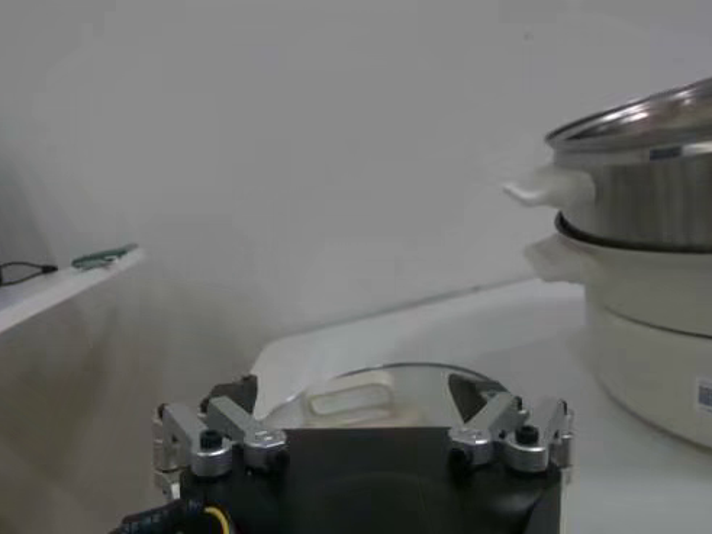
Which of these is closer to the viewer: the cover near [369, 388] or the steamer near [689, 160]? steamer
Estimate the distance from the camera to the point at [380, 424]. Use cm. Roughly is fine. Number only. 40
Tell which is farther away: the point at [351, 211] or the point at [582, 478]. point at [351, 211]
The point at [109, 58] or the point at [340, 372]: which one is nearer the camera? point at [340, 372]
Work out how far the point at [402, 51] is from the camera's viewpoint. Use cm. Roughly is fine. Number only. 65
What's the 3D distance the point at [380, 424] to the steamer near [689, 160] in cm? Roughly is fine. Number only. 28
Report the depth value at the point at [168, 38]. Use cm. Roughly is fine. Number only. 67
